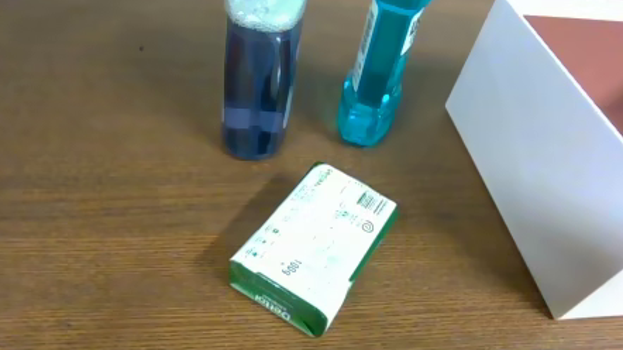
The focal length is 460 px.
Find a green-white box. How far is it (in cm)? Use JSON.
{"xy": [298, 264], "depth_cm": 22.5}
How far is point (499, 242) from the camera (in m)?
0.286
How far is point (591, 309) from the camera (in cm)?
24.6
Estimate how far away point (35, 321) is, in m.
0.219
